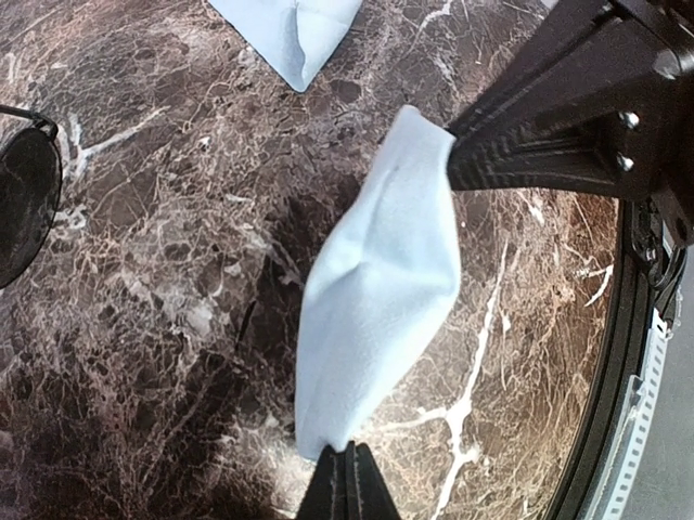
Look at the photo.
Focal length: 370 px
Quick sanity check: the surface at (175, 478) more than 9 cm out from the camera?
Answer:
yes
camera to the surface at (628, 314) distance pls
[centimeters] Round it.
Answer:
24 cm
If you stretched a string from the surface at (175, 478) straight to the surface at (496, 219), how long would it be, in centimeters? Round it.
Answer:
21 cm
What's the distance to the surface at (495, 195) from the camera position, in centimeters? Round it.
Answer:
20 cm
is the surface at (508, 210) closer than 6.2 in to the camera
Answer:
no
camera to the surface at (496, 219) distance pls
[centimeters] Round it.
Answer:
20 cm
